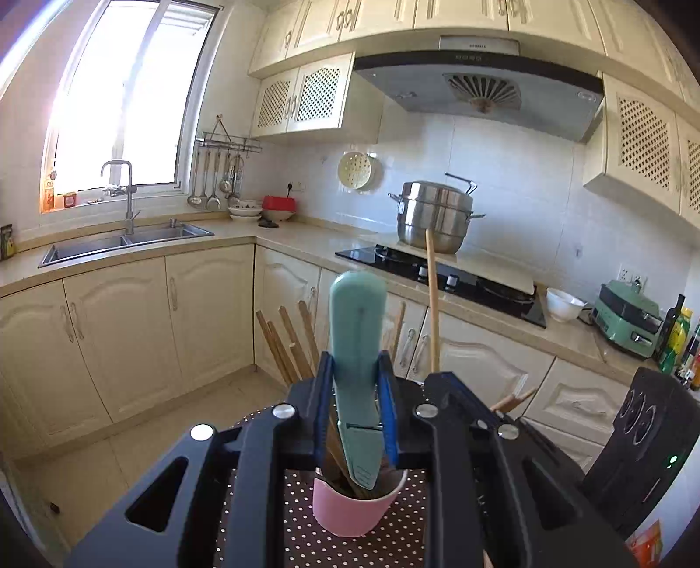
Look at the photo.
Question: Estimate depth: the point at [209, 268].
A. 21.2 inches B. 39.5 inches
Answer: B

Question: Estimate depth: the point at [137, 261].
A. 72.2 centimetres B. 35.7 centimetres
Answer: A

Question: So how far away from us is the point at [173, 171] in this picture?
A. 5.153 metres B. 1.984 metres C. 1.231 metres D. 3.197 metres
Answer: C

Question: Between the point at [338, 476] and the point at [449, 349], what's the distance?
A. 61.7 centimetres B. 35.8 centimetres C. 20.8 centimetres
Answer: A

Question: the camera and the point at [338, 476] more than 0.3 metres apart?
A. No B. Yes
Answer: A

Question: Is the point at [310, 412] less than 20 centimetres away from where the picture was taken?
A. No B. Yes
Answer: B

